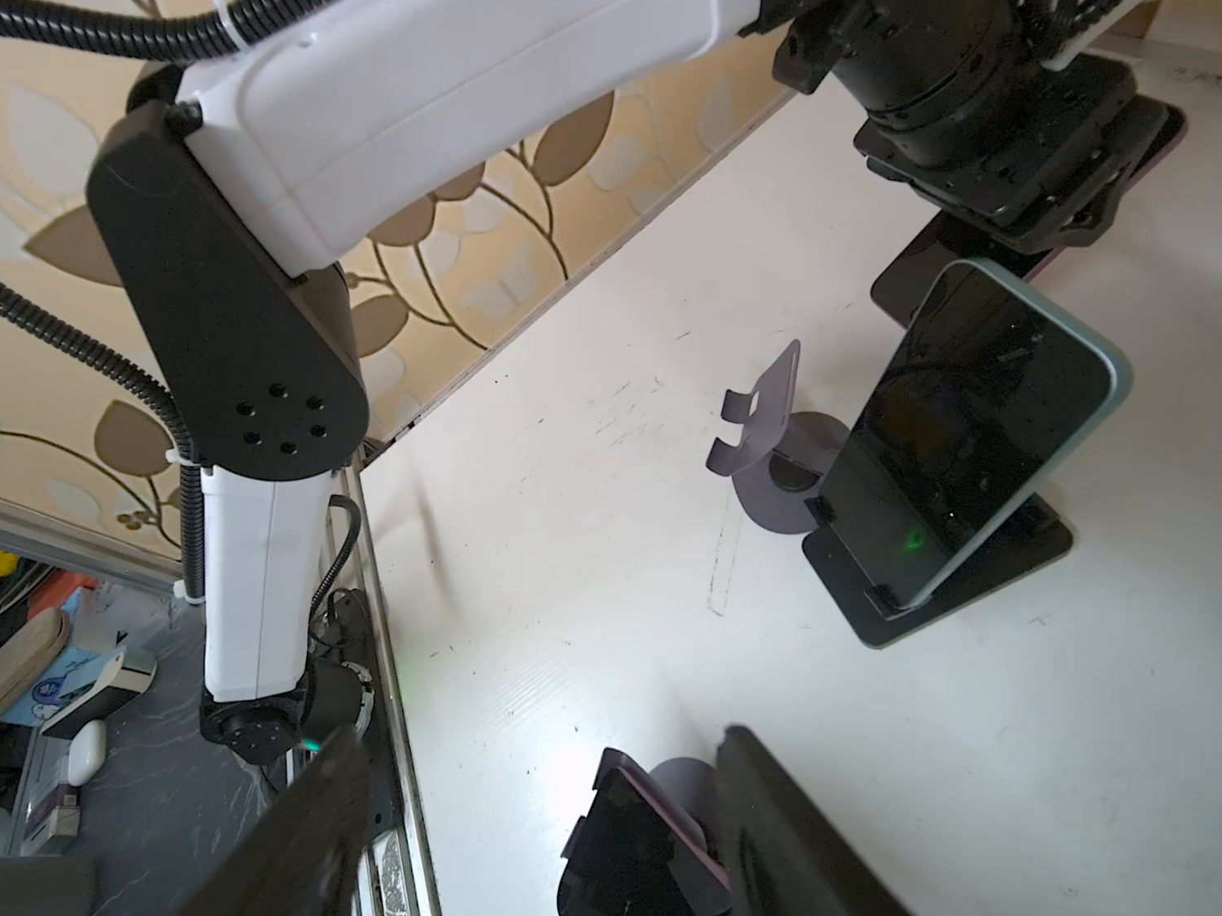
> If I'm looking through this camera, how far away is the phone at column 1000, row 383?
0.201 m or so.
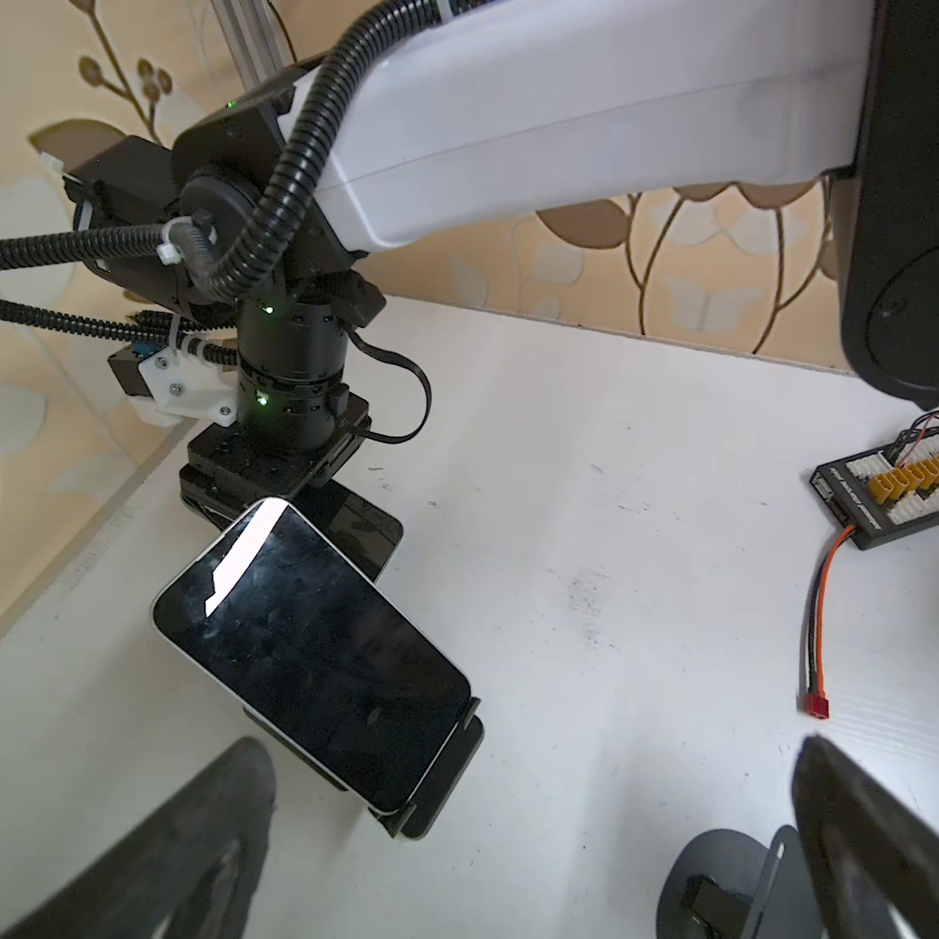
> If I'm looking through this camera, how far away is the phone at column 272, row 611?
0.237 m or so.
